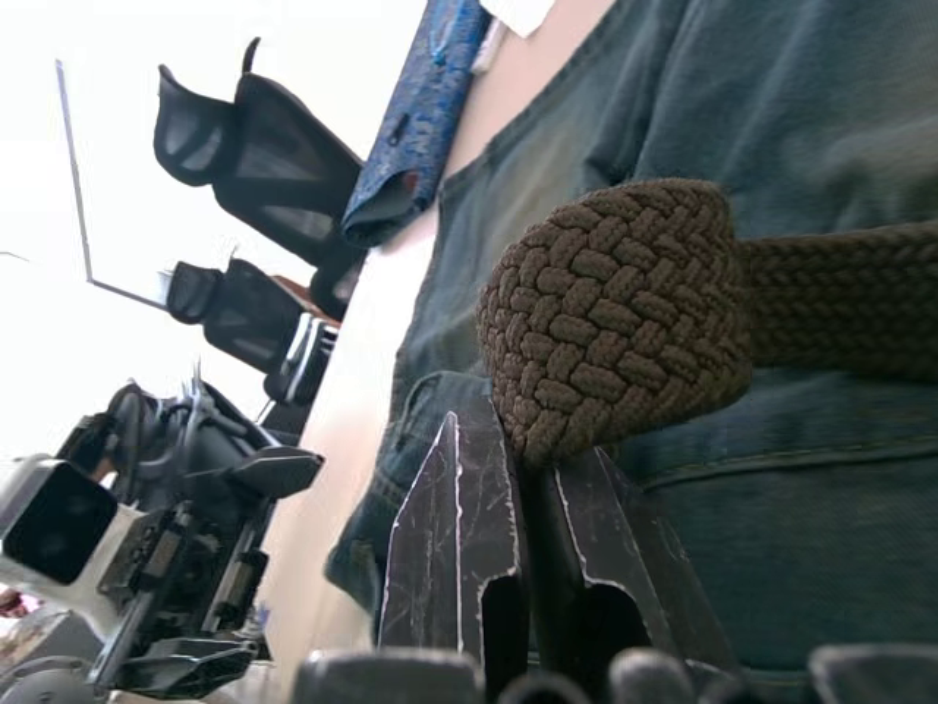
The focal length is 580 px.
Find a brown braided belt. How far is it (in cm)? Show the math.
Pixel: (630, 319)
Edge pixels: (687, 181), (733, 400)
Size in the image = √((733 - 687)² + (400 - 181)²) = 224 px
Actual size ≈ 3.1 cm
Distance = focal length × actual size / size in the image = 580 × 3.1 / 224 = 8.0 cm
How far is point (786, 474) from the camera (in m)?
0.124
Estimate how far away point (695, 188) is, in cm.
8.1
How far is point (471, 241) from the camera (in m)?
0.414
